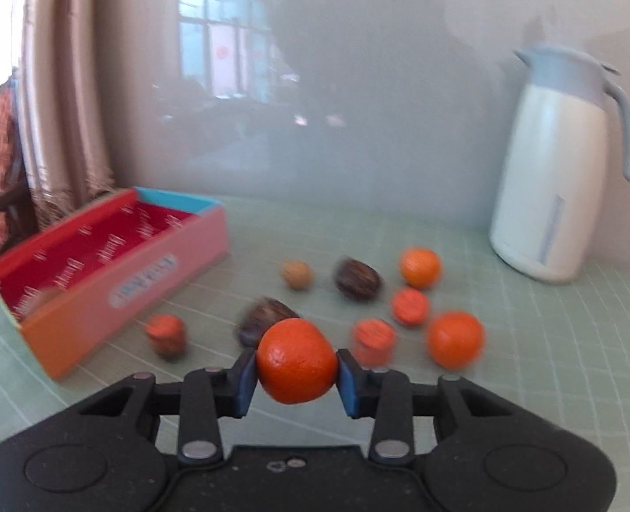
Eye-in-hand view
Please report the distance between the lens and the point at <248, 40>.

440 mm

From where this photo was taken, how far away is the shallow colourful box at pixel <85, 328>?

210 mm

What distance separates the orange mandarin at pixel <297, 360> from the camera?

109 mm

